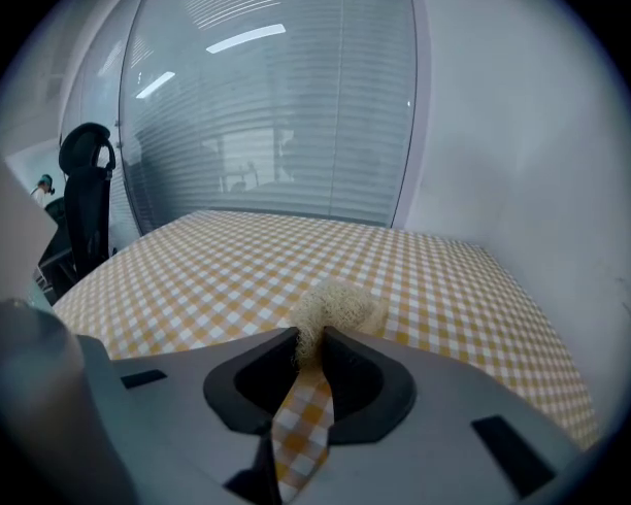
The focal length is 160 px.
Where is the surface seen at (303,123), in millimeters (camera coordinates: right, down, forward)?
(-24, -275, 275)

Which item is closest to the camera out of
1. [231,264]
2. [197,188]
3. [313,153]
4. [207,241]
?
[231,264]

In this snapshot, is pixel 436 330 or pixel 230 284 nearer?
pixel 436 330

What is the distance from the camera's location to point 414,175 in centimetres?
26.6

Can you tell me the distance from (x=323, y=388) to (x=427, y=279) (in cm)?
17.4

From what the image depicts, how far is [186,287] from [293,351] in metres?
0.14

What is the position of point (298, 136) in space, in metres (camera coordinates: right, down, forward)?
(-0.036, -0.252, 0.291)

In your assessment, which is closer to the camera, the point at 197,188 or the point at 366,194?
the point at 366,194

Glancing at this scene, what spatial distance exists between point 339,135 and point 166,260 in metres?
0.39

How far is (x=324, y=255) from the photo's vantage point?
0.22m

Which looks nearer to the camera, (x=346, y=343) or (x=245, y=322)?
(x=346, y=343)

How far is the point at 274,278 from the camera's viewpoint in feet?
0.56

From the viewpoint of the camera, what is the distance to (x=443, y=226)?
298mm

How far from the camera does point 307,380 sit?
95 millimetres

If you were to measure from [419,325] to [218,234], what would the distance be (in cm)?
32.5

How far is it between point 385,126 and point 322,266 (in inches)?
12.05

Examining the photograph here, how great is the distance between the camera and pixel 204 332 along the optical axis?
0.10 meters

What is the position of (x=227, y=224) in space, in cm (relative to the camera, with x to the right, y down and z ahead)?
(-18.9, -6.1, 30.5)

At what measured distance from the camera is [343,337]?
3.43 inches

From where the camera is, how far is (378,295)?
154 mm

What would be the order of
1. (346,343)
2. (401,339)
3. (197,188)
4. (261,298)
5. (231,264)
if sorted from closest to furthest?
(346,343), (401,339), (261,298), (231,264), (197,188)

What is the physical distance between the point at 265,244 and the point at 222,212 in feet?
0.77

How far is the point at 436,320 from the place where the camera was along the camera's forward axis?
0.12 metres
